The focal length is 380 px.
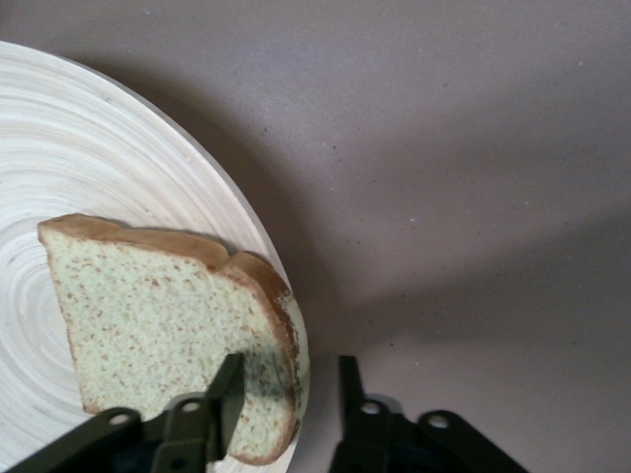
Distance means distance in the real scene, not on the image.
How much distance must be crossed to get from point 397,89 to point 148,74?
12.7 centimetres

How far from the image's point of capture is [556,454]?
0.200 meters

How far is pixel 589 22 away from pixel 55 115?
0.766 ft

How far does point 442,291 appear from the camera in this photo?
7.53 inches

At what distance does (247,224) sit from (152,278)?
0.051 metres

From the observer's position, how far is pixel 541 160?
0.552ft

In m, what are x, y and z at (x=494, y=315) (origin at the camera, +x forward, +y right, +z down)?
(0.189, 0.088, 0.039)

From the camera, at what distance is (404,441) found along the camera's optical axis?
10.7 cm

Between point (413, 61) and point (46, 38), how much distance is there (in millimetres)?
192

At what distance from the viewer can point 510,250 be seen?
0.180 metres

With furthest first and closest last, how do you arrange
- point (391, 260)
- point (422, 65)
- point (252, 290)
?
1. point (391, 260)
2. point (422, 65)
3. point (252, 290)

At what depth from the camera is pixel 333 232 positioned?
0.641 ft

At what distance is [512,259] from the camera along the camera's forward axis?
0.181 m

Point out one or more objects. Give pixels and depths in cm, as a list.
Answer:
- bread (163, 325): 17.3 cm
- plate (89, 168): 18.7 cm

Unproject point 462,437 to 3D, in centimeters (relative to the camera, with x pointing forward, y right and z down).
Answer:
(10.0, 3.8, 5.3)

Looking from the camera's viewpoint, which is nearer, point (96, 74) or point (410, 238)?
point (96, 74)

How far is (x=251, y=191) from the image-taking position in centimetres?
19.9

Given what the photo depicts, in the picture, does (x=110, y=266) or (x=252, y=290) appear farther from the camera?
(x=110, y=266)
